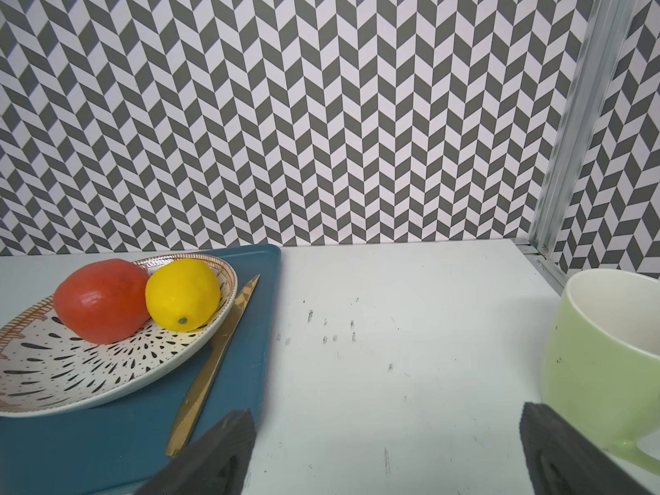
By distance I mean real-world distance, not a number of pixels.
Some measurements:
The distance separating the point at (311,213) and the point at (38,189) is roughly 43.5 cm.
Measured from the camera, the point at (73,241) is 52.1 cm away.
Seen from the camera, the point at (315,213) lies at a depth of 47.7 cm.
The actual distance between the point at (523,57) and the point at (160,444) is close to 56.1 cm.
The depth of the point at (160,444) is 21.9 cm.
The distance from the camera to the point at (38,189) comes out to 48.2 cm.
From the lens, the point at (523,57) is about 35.8 cm away.
The distance of the point at (309,164) from the point at (315,213) is about 7.6 cm.
